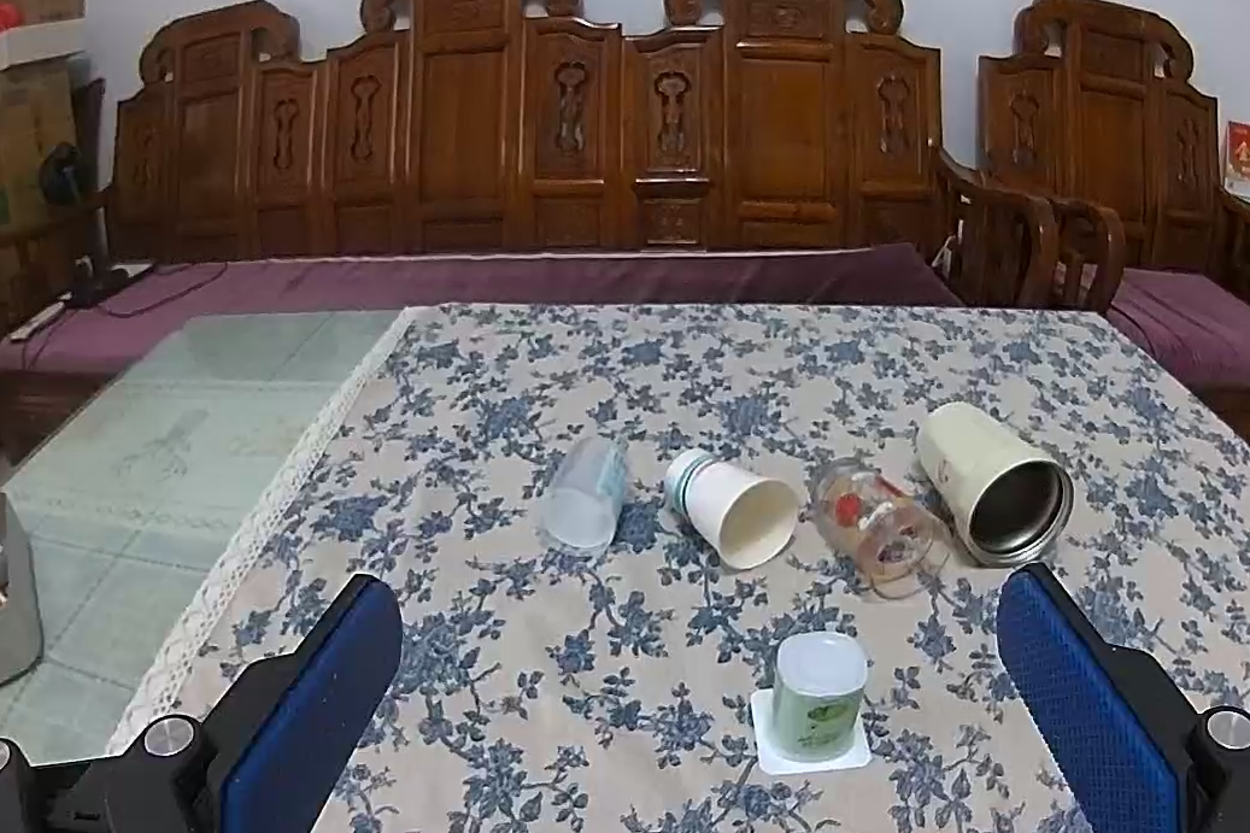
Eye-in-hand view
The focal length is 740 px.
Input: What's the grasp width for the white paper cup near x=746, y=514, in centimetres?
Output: Somewhere near 5.7 centimetres.
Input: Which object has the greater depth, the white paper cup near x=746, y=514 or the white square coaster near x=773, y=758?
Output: The white paper cup lies farther out.
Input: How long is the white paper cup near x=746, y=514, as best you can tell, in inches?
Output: I make the white paper cup near x=746, y=514 about 3.9 inches.
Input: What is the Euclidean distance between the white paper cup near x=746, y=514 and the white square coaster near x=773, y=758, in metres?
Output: Straight line: 0.180 metres.
